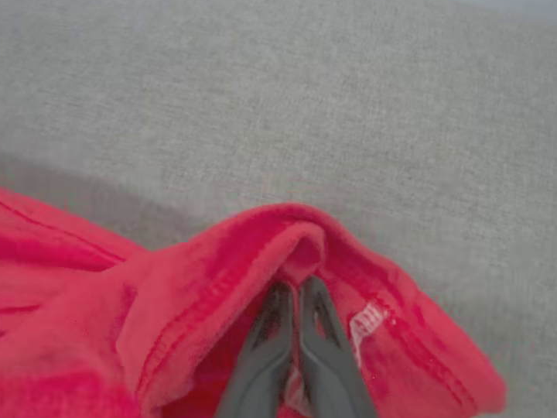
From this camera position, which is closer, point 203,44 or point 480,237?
point 480,237

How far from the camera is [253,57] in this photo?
24.0cm

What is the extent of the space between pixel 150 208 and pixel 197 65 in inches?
3.84

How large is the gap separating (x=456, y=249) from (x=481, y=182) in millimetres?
43

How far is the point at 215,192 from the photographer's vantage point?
7.90 inches

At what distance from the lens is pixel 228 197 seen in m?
0.20

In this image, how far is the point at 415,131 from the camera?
0.22m

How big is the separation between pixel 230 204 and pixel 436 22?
0.618 ft

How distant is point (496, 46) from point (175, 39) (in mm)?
207

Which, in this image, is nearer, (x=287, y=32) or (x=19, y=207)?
(x=19, y=207)

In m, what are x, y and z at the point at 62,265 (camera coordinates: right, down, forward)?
(-0.093, 0.024, 0.165)

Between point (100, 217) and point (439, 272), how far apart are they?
172 millimetres

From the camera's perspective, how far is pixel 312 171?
20.5cm

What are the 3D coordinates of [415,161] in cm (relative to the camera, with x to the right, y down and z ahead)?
(7.5, -2.6, 20.8)

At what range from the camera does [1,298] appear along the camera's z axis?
16.4cm

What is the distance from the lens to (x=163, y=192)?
202 millimetres

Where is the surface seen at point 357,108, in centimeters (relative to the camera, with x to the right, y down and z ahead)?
(4.6, -5.8, 22.3)

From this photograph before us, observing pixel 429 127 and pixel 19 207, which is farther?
pixel 429 127

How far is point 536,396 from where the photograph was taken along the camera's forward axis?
163 millimetres

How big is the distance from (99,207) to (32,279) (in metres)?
0.05

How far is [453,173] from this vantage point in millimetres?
205
